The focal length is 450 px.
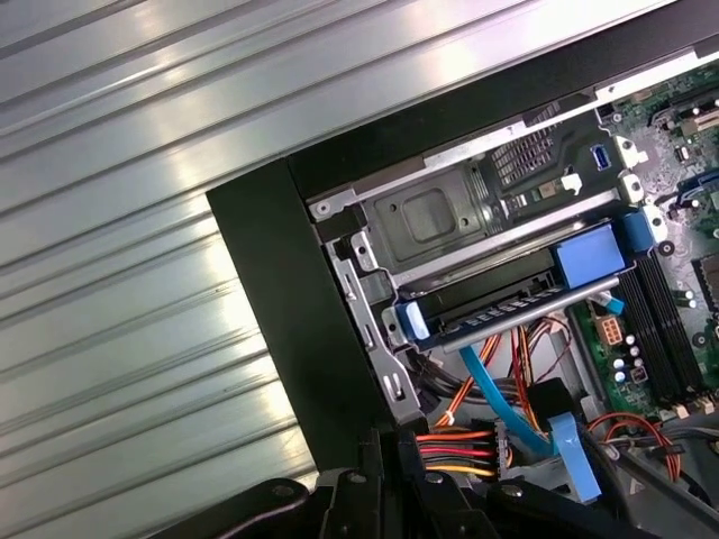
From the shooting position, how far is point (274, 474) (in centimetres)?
35.6

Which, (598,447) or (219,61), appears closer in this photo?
(598,447)

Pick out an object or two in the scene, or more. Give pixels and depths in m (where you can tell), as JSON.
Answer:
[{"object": "wires", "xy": [454, 450]}, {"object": "case", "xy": [293, 303], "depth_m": 0.180}]

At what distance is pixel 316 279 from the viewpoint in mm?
180

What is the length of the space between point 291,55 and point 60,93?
0.618ft

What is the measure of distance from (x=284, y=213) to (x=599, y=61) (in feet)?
0.464

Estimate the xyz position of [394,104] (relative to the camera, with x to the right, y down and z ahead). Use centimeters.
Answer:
(2.8, -13.6, 35.2)

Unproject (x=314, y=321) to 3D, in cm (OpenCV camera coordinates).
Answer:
(-1.8, 1.9, 18.0)

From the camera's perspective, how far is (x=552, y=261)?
198 millimetres

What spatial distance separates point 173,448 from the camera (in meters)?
0.356

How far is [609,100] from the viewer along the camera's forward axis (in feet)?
0.603

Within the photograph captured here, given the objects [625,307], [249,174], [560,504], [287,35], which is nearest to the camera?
[560,504]

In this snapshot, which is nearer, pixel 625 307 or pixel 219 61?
pixel 625 307

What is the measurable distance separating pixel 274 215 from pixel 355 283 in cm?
4.3

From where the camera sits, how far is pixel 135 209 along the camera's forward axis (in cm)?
35.6

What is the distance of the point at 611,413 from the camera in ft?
1.065

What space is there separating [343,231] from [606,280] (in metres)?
0.124

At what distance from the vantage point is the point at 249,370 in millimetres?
356
